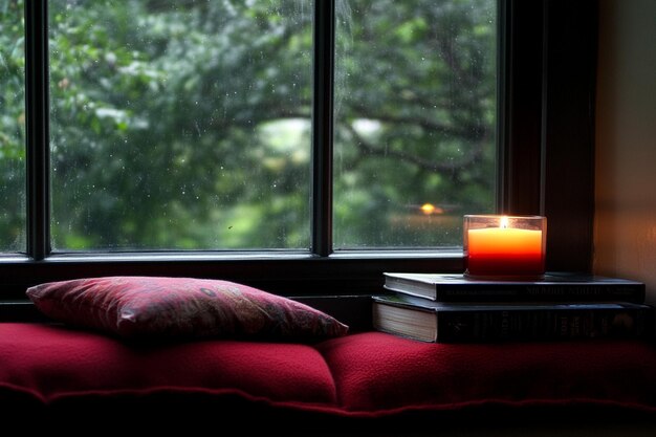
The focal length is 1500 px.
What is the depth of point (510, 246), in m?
1.638
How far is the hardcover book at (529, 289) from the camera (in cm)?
159.0
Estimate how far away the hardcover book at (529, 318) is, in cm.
155.6
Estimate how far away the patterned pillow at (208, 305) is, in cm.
151.3
